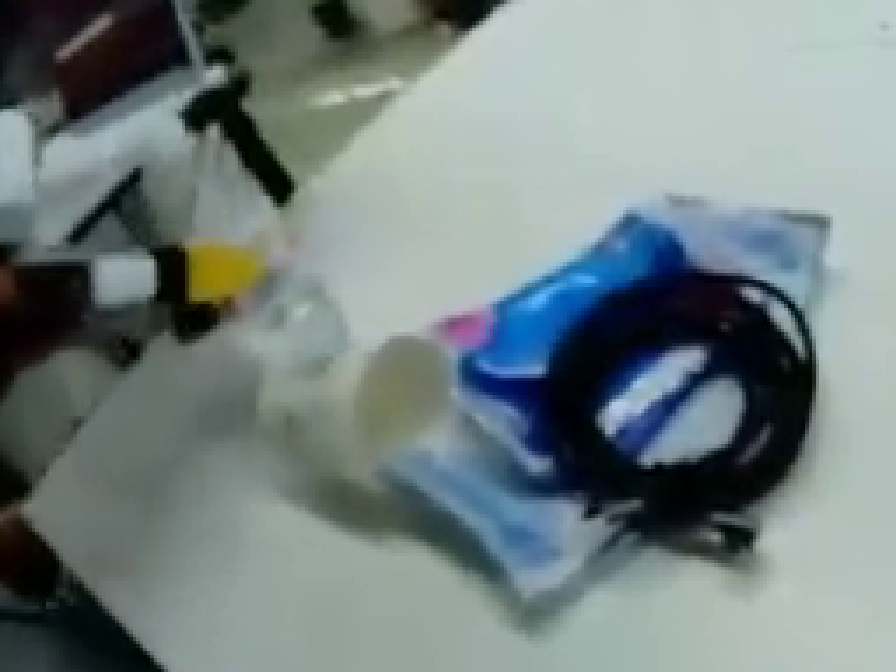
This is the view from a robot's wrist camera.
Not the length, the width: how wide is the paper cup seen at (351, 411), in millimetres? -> 58 millimetres.
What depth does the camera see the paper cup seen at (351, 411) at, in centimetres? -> 30.0 centimetres.
